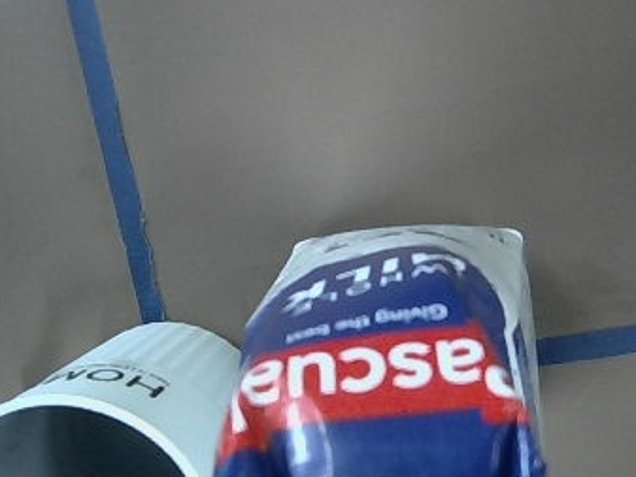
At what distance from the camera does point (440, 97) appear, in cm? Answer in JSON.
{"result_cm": 29.6}
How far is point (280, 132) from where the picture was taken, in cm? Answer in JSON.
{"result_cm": 30.6}
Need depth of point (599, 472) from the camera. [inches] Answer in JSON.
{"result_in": 12.1}
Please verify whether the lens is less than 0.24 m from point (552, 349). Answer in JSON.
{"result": false}
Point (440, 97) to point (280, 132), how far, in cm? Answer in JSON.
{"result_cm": 5.5}
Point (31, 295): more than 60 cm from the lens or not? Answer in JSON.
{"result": false}
